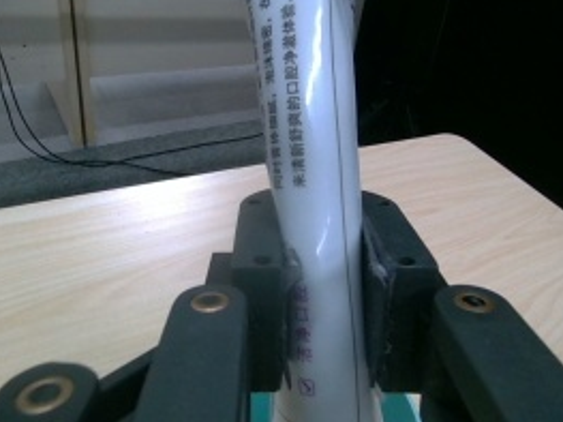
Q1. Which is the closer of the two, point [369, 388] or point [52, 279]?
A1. point [369, 388]

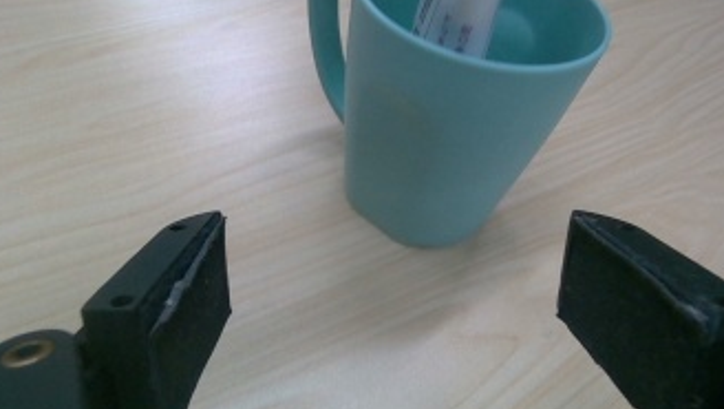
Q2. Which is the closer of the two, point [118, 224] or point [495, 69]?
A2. point [495, 69]

